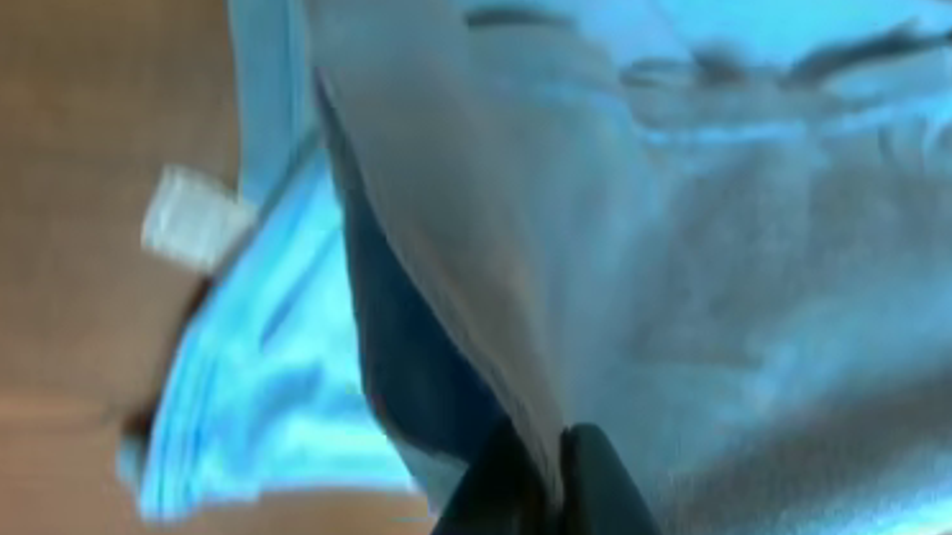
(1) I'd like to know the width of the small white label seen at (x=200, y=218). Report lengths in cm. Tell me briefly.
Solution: To fit around the small white label seen at (x=200, y=218), the fingers should spread 2.5cm.
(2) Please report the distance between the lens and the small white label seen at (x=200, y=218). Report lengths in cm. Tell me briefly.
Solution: From the viewpoint of this photo, the small white label seen at (x=200, y=218) is 23.1cm away.
